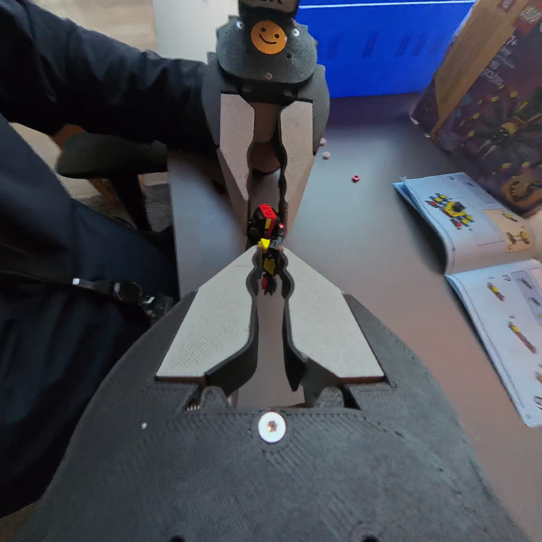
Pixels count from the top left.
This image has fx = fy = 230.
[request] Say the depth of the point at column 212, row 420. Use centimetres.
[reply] roughly 5.1cm
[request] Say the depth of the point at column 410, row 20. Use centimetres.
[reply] roughly 27.0cm
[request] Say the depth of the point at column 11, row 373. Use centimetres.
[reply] roughly 17.1cm
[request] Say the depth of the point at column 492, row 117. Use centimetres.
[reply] roughly 24.8cm
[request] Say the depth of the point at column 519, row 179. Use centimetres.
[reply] roughly 24.5cm
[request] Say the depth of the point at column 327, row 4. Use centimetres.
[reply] roughly 38.4cm
